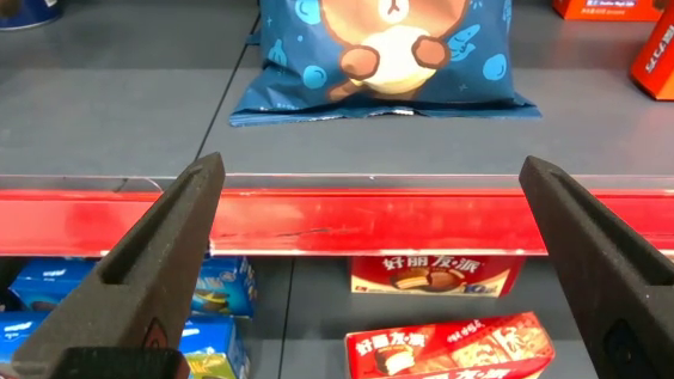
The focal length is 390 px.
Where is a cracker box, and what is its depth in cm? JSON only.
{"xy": [485, 352], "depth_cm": 44.6}
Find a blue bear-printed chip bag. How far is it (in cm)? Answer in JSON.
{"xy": [385, 34], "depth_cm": 22.7}
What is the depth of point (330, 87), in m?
0.245
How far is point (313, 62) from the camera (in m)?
0.234
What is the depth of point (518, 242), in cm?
22.7
